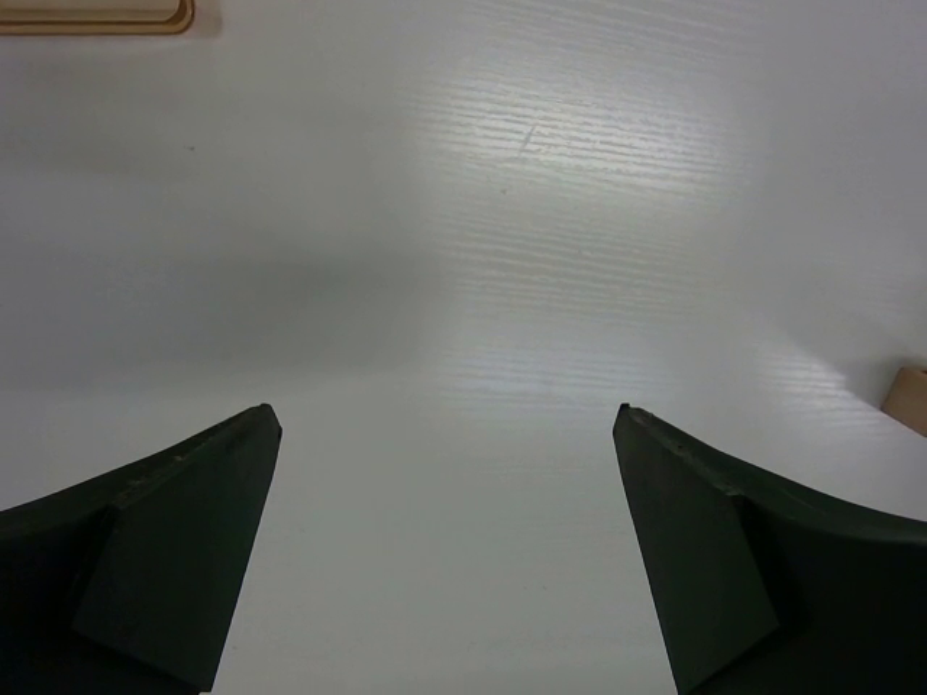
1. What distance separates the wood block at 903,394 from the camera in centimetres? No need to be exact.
It's about 32 centimeters away.
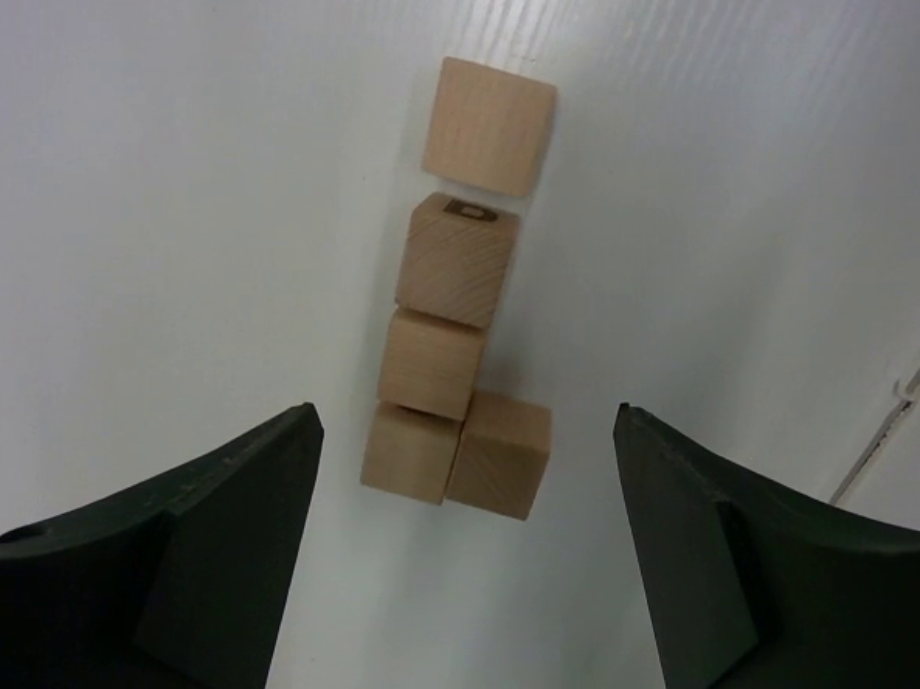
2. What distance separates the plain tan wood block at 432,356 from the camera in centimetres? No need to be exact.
It's about 19 centimeters away.
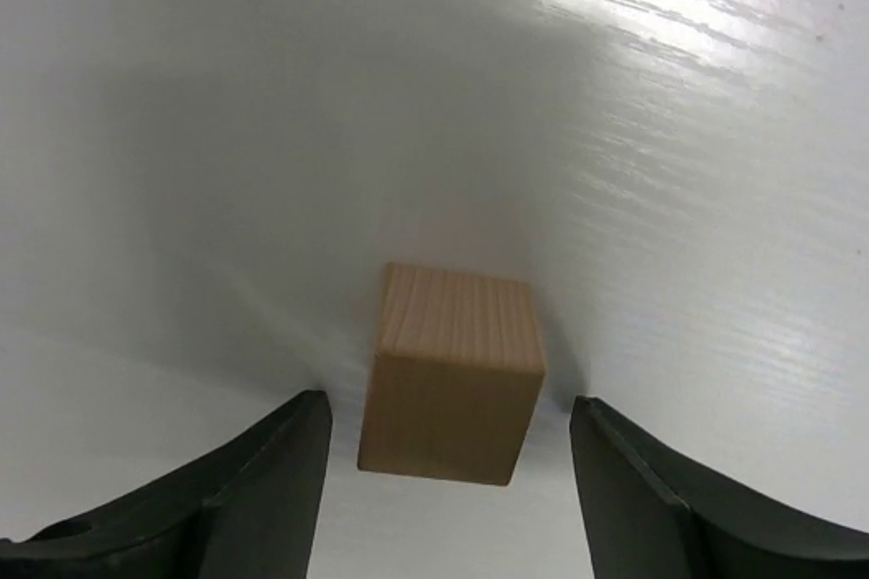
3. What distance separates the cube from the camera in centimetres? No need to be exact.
It's about 11 centimeters away.
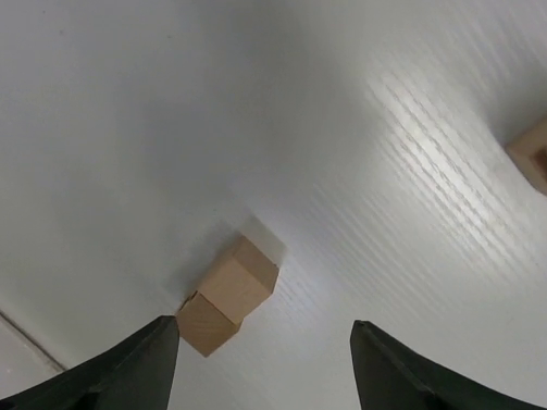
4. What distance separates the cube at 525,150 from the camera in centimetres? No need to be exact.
It's about 19 centimeters away.
